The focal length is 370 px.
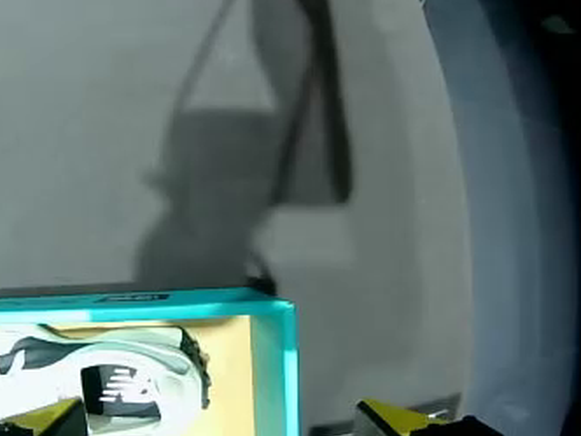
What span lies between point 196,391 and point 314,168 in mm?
251

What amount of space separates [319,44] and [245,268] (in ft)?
0.925

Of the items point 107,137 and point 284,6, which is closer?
point 107,137

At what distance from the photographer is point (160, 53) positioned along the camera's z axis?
0.368 m

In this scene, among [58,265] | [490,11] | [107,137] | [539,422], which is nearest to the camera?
[58,265]

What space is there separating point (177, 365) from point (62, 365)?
9.0cm

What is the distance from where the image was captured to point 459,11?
1.453m

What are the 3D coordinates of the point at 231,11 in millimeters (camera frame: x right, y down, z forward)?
(-61, -253, 397)

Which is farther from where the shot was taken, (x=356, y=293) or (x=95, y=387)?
(x=356, y=293)

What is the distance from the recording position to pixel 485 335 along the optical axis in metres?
1.203

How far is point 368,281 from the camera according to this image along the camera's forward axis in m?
0.394

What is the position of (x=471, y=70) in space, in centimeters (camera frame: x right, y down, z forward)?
(79.6, -65.5, 138.6)

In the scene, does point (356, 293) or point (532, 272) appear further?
point (532, 272)

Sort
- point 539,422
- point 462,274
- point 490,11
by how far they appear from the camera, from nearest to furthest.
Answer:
1. point 462,274
2. point 539,422
3. point 490,11

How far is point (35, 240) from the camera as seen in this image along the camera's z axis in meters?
0.309

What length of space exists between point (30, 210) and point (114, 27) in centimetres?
23.2

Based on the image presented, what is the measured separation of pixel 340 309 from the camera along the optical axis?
0.381m

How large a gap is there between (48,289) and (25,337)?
6.3cm

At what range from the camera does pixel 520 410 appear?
1.222m

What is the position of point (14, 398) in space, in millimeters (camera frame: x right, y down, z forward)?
(-218, 139, 209)

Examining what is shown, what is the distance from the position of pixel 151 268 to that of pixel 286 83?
248mm

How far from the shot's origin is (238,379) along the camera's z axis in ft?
1.117

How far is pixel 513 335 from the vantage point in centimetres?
124.2
